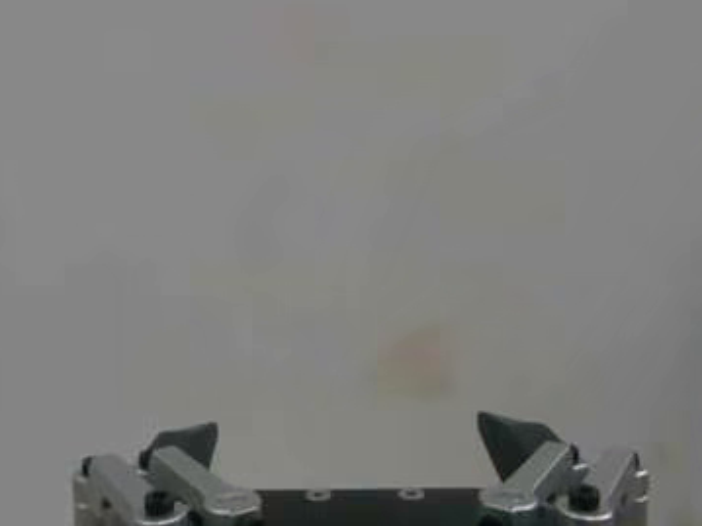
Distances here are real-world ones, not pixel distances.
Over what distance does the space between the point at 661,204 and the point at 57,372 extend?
0.563 m

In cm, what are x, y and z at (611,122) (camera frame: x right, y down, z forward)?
(23.2, -12.6, 59.2)

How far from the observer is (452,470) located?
571mm

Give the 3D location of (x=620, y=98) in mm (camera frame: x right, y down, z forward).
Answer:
(241, -147, 594)

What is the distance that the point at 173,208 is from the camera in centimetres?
57.2

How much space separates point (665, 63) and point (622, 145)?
0.085 m

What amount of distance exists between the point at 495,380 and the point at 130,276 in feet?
1.112

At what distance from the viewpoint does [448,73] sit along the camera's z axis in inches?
23.09

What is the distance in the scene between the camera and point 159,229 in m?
0.570

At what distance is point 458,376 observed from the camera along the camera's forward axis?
1.887 ft

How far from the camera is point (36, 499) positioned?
55.5 centimetres

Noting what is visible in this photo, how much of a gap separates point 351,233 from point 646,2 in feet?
1.111

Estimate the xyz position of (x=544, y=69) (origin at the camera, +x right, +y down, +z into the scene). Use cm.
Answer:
(17.3, -17.3, 59.1)

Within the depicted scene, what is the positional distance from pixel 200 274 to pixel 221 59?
19.4 centimetres

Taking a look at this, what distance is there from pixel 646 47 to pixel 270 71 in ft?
1.111

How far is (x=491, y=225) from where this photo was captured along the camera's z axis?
0.583m

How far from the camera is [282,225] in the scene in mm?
575

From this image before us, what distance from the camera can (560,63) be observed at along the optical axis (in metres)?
0.592
